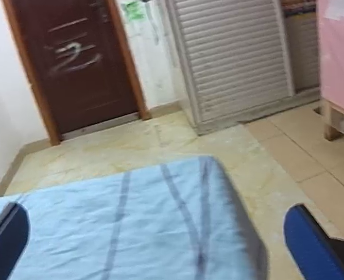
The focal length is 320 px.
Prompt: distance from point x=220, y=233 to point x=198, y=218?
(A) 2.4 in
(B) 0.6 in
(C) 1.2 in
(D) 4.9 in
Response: (C)

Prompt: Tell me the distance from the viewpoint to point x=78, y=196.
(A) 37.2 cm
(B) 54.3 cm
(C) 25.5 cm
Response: (A)

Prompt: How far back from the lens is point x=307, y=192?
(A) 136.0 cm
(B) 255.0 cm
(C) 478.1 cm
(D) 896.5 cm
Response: (A)

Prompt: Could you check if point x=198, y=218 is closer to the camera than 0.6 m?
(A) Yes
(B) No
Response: (A)

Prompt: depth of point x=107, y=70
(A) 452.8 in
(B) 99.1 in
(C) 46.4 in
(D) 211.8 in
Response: (B)

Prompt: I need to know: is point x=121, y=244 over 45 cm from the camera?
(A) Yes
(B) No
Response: (B)

